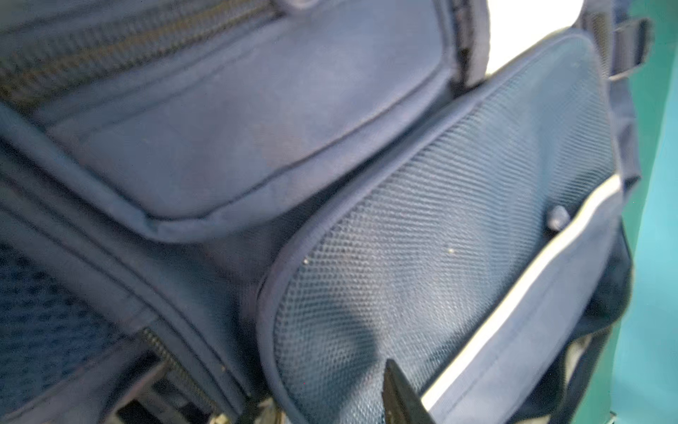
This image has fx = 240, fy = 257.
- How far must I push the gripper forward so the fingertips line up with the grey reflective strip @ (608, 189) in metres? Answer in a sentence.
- Along the tool axis, the grey reflective strip @ (608, 189) sits beyond the tool tip by 0.065 m.
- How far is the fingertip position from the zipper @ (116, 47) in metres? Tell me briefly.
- The zipper @ (116, 47) sits 0.105 m from the gripper's fingertips.
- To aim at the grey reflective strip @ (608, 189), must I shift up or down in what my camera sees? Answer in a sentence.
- In image space, the end effector points at the grey reflective strip @ (608, 189) after moving up.
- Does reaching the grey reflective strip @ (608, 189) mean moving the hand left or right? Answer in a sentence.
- To center on the grey reflective strip @ (608, 189), the arm must translate right.
